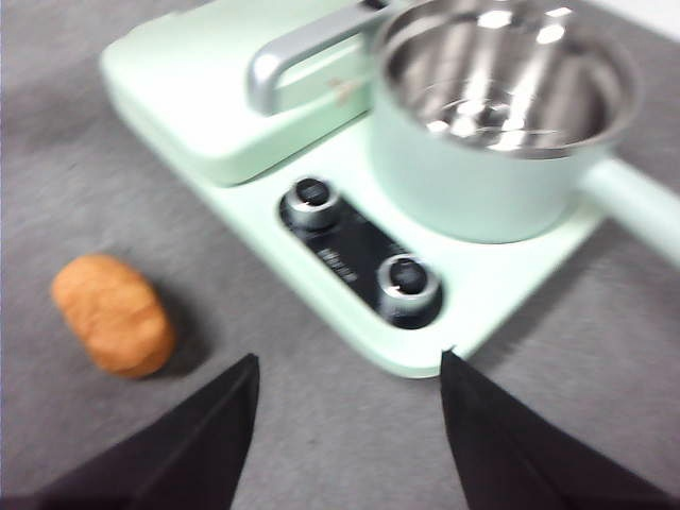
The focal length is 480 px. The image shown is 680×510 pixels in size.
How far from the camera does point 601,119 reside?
0.295 m

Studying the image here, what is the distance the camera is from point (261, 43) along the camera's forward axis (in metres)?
0.382

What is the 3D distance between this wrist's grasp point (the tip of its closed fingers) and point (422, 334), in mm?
164

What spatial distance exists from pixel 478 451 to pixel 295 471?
0.221 metres

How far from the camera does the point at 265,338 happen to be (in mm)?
334

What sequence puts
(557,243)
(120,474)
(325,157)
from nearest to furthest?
(120,474), (557,243), (325,157)

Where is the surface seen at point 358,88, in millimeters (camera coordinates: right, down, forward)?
(8, -126, 367)

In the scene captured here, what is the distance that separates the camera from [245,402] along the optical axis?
4.24 inches

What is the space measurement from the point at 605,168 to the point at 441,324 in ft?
0.425

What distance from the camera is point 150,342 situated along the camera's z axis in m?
0.286

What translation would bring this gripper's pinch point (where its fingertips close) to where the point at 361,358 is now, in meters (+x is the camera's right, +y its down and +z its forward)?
(0.008, 0.043, 0.206)

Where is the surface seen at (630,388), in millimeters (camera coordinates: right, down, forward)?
(190, 91, 325)

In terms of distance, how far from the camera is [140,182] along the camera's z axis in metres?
0.412

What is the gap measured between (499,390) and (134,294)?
0.257 metres

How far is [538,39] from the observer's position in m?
0.331

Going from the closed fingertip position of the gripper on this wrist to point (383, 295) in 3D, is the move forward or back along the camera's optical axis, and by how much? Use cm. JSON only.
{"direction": "forward", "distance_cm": 16.0}

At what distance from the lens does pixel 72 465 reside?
28.3 cm

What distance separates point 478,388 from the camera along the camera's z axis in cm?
9.9

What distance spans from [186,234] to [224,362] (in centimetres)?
11.6

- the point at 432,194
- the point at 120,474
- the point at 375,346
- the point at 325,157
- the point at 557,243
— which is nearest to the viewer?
the point at 120,474

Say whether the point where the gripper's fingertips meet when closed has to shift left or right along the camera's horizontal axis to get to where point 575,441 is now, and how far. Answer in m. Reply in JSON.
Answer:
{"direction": "right", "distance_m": 0.036}

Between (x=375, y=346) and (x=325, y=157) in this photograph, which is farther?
(x=325, y=157)

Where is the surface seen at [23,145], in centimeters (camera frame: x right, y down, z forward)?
(-29.2, -9.8, 43.2)

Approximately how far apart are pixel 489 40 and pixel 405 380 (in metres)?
0.245

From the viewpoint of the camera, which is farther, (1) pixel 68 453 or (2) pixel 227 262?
(2) pixel 227 262

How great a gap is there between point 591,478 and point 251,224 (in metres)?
0.276

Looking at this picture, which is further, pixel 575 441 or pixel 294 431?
pixel 294 431
